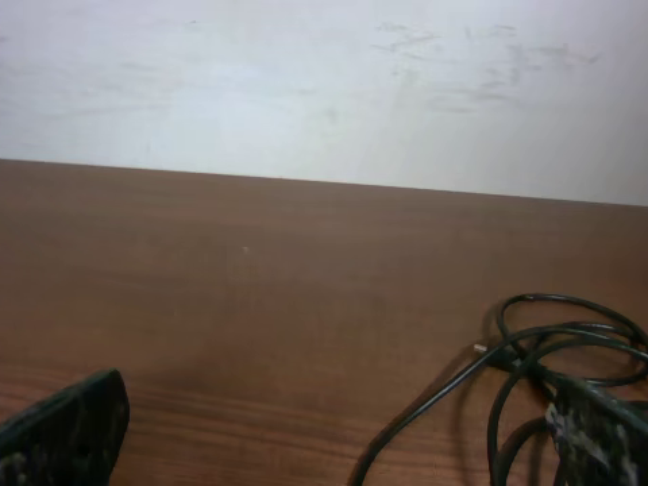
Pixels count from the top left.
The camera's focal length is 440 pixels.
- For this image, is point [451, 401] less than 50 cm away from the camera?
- yes
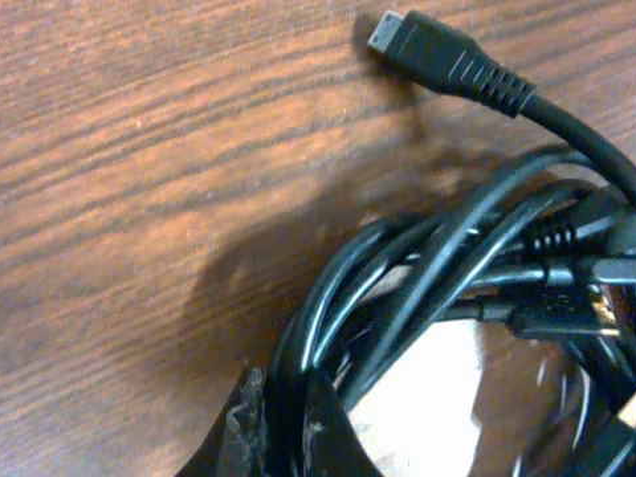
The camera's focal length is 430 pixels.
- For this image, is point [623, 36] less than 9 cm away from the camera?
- no
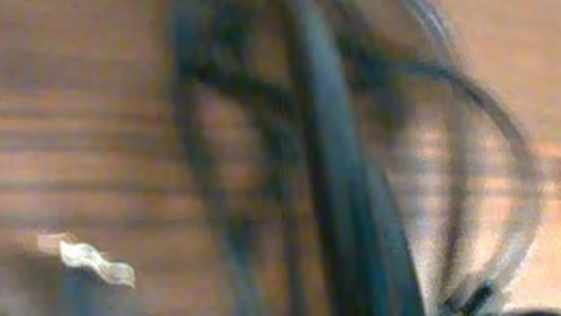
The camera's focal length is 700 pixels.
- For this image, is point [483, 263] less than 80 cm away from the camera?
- yes
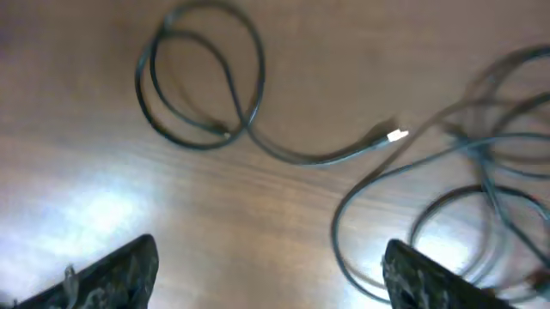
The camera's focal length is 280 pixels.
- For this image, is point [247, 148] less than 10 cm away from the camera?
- no
